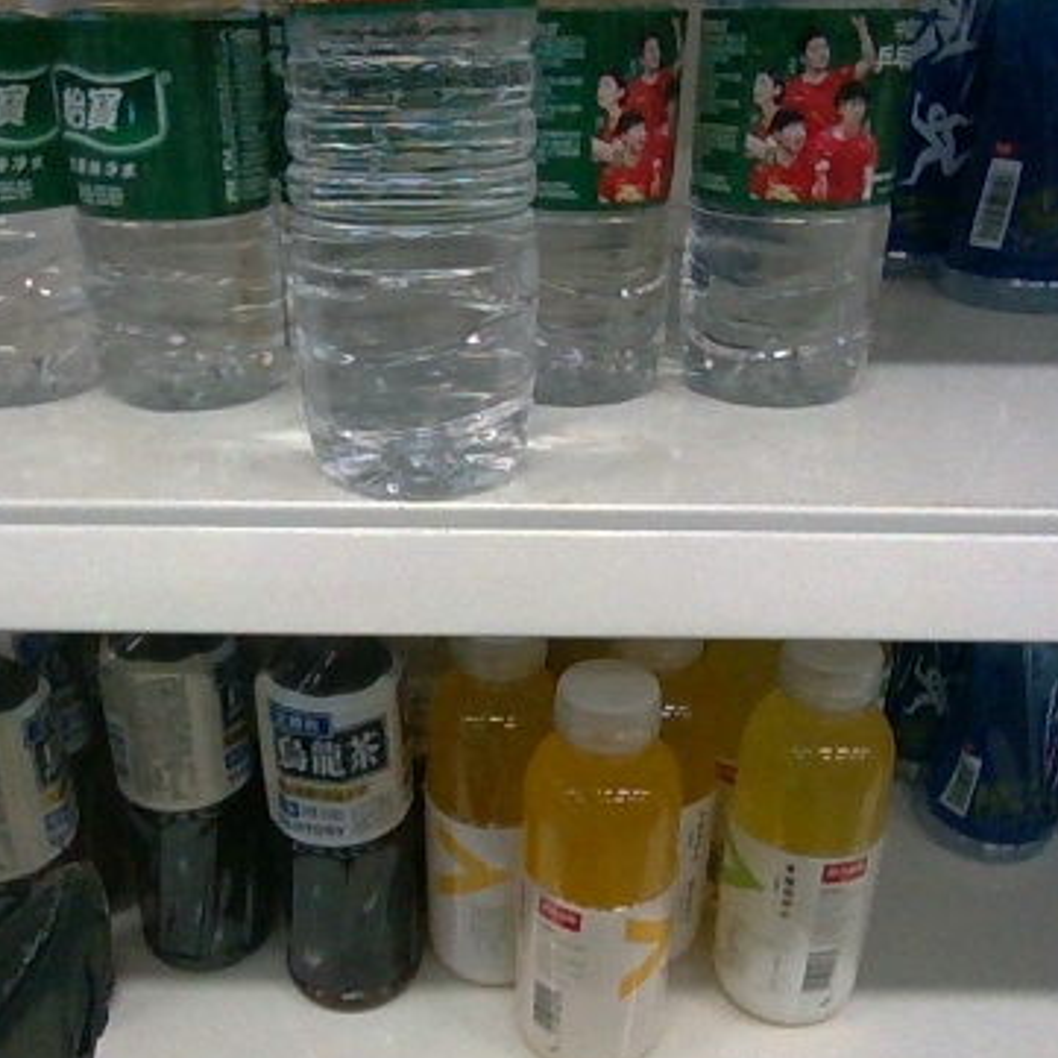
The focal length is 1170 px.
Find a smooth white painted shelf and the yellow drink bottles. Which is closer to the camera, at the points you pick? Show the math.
Smooth white painted shelf: at (485, 534), depth ≈ 30.8 cm
Yellow drink bottles: at (599, 871), depth ≈ 45.5 cm
Depths: 30.8 < 45.5
Closer to the camera: smooth white painted shelf
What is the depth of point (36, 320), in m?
0.383
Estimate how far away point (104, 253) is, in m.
0.363
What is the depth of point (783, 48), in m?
0.333
